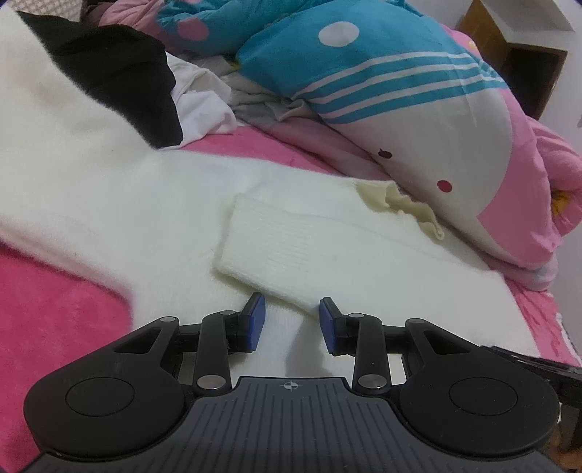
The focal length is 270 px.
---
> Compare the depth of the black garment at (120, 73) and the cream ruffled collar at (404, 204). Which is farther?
The cream ruffled collar
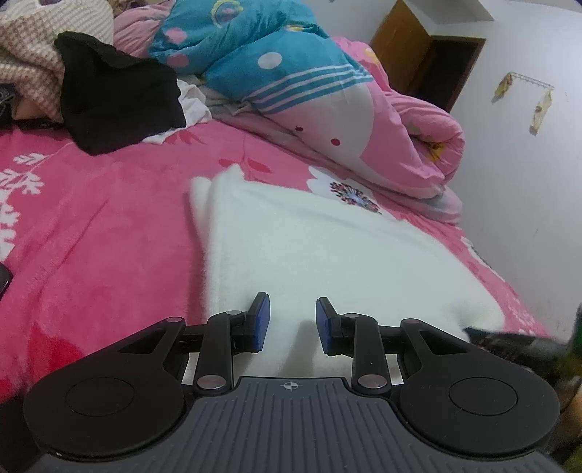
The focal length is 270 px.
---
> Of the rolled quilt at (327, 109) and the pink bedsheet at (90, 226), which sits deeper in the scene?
The rolled quilt
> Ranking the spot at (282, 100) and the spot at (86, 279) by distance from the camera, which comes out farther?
The spot at (282, 100)
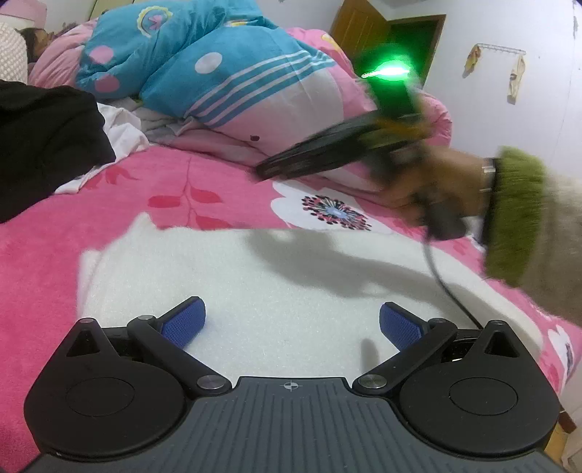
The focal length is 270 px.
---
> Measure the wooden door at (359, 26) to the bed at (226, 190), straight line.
250.0 centimetres
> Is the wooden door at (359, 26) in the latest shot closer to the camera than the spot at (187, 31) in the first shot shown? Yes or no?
No
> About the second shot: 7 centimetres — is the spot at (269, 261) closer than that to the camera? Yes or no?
No
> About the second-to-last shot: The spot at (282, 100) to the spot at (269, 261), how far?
51.1 centimetres
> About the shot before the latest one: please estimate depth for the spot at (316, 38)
58.6 centimetres
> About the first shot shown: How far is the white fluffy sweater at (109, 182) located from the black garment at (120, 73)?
11.5 centimetres
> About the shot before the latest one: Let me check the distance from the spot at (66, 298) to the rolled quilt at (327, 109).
58.1 centimetres
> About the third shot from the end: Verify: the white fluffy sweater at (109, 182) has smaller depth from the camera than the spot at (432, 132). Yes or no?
Yes
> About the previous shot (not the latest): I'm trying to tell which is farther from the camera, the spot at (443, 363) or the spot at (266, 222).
The spot at (266, 222)
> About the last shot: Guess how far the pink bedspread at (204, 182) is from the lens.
40.7 centimetres
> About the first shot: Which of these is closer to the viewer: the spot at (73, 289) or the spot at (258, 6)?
The spot at (73, 289)
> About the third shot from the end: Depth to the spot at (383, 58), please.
27.9 centimetres
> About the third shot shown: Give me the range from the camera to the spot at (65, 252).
16.5 centimetres
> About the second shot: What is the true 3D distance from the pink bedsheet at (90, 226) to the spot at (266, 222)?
14.7 centimetres
